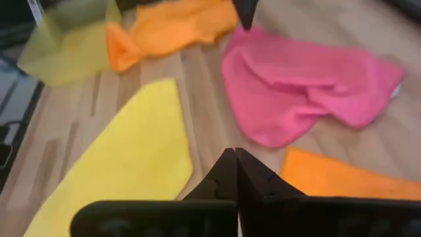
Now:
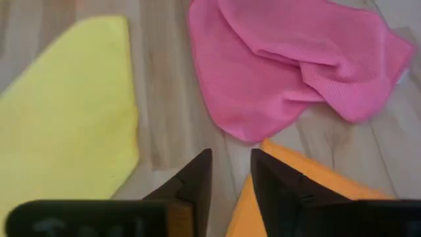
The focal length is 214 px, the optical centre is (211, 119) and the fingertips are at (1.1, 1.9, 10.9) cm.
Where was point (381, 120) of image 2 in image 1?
[384, 124]
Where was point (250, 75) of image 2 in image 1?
[269, 101]
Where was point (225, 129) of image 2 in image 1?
[254, 139]
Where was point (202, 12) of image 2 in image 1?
[231, 62]
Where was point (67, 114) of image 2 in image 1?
[139, 147]
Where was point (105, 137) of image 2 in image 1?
[167, 158]
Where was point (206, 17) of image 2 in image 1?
[234, 66]
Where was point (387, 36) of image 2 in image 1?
[378, 64]
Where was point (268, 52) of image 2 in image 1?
[281, 84]
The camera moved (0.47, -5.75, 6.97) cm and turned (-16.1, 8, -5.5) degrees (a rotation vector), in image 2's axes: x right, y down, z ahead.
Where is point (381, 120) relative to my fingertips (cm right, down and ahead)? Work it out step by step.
In image 1: (384, 124)
Lens distortion: small
Corrected for the turn = (384, 124) rotated by (16.1, -8, 5.5) degrees = (344, 79)
Parallax in y = 79 − 120 = -41 px
Pixels from centre = 79 − 119 = -40 px
Depth = (focal length × move down − pixels from centre × move ahead) ÷ parallax = (214 × (-5.75) − (-40) × 6.97) ÷ (-41) = (-1230.5 − (-278.8)) ÷ (-41) = -951.7 ÷ (-41) = 23.2 cm
Right of the camera ≈ 18.7 cm
Down from the camera ≈ 0.0 cm
Offset = (right, down, depth) − fingertips = (18.7, 0.0, 23.2) − (1.1, 1.9, 10.9) = (17.6, -1.9, 12.3) cm
Is that point where the fingertips would close? no
